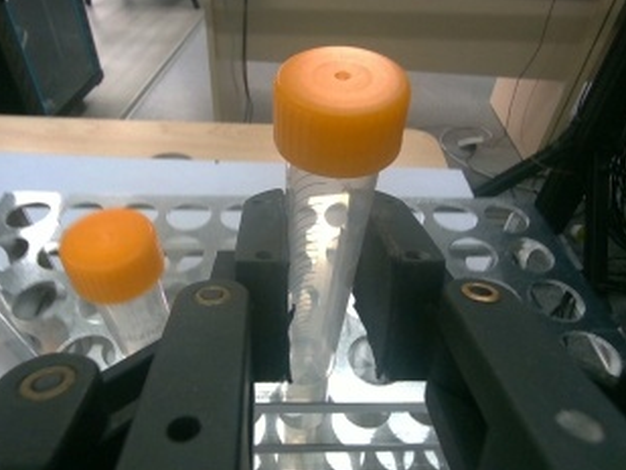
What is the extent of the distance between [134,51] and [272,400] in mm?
2675

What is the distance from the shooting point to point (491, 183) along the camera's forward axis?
138.1 cm

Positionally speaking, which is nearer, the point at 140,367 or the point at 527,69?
the point at 140,367

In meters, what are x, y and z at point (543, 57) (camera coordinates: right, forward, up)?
(0.687, 1.343, 0.529)

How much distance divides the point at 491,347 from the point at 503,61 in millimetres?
1511

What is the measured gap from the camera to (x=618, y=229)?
4.230 ft

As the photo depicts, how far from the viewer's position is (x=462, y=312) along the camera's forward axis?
0.071 meters

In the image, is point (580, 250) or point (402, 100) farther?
point (580, 250)

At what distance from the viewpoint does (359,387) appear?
0.126 meters

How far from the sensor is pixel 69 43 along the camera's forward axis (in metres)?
1.603

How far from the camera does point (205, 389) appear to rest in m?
0.054

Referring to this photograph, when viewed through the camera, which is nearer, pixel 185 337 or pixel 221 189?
pixel 185 337

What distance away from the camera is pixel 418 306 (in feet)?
0.265

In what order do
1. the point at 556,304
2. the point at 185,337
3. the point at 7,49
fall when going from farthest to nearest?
the point at 7,49, the point at 556,304, the point at 185,337

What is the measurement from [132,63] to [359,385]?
250.5 cm

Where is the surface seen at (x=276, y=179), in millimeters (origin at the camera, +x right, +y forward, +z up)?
(-28, 338, 43)

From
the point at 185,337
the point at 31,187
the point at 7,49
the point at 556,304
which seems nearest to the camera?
the point at 185,337

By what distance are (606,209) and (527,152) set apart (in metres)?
0.534

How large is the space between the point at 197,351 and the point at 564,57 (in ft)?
5.195

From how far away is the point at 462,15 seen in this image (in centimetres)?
128.6

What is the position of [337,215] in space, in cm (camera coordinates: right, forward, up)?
(0.4, 7.6, 0.3)

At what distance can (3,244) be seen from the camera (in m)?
0.170

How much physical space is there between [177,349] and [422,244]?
0.154 ft
